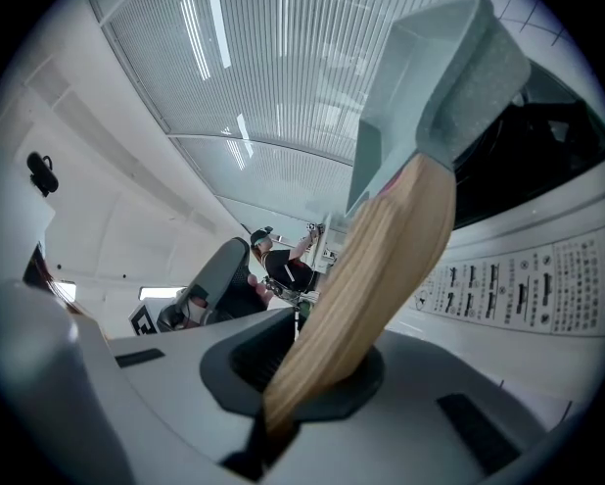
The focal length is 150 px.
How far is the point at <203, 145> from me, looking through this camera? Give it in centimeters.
The camera is 93.3 cm from the point at <203, 145>.
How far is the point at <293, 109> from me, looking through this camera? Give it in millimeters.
The depth is 575 mm.
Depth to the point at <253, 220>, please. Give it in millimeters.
About 2488 mm.
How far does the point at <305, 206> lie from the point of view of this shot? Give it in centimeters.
Estimated at 150.9 cm.
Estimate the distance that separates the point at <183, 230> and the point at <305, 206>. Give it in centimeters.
roughly 263.4 cm
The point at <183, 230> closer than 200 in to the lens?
Yes
